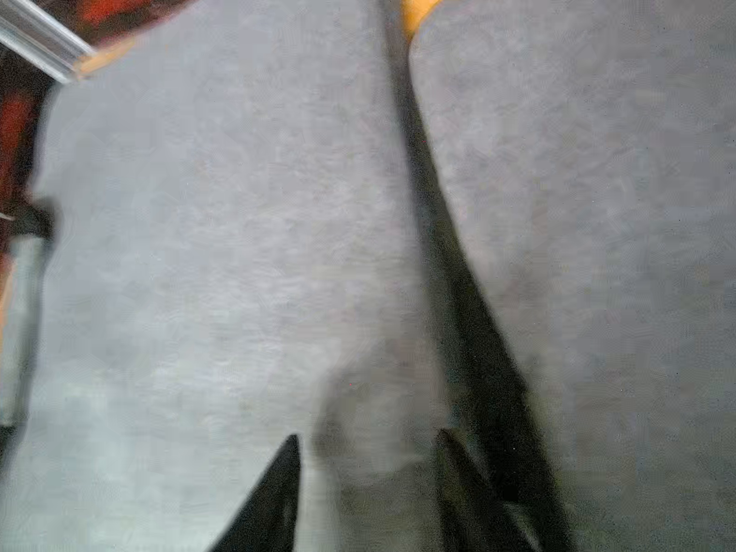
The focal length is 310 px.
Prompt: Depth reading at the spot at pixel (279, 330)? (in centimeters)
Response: The spot at pixel (279, 330) is at a depth of 11.3cm.

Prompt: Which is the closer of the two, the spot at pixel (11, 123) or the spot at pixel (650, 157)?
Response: Of the spot at pixel (11, 123) and the spot at pixel (650, 157), the camera is closer to the spot at pixel (650, 157).

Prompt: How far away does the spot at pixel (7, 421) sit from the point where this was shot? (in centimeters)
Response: The spot at pixel (7, 421) has a depth from the camera of 15.7cm.

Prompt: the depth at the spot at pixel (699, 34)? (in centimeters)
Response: The spot at pixel (699, 34) has a depth from the camera of 9.3cm.

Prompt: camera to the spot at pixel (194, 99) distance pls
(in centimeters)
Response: The spot at pixel (194, 99) has a depth from the camera of 15.8cm.

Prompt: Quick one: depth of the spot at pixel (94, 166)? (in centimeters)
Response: The camera sees the spot at pixel (94, 166) at a depth of 18.2cm.

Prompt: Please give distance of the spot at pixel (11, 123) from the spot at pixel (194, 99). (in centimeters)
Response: The distance separating the spot at pixel (11, 123) and the spot at pixel (194, 99) is roughly 38.7cm.

